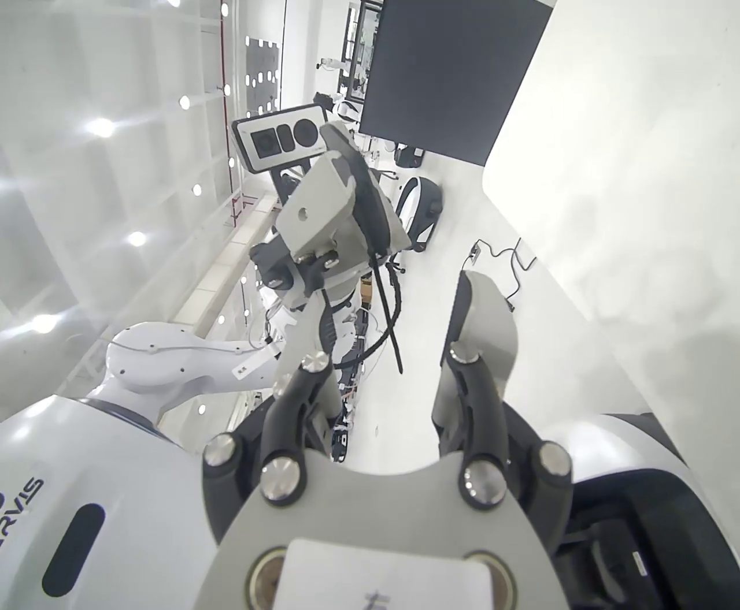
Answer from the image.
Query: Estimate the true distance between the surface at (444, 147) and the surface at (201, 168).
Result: roughly 4.63 metres
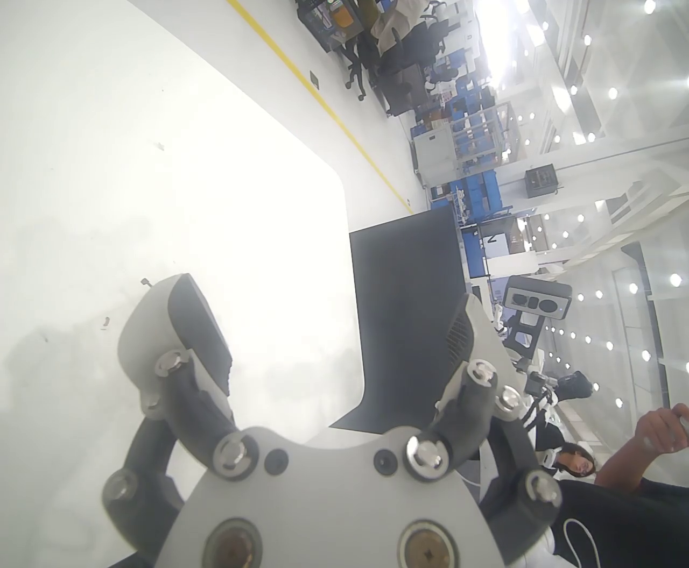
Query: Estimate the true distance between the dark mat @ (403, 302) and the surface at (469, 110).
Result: roughly 5.54 metres
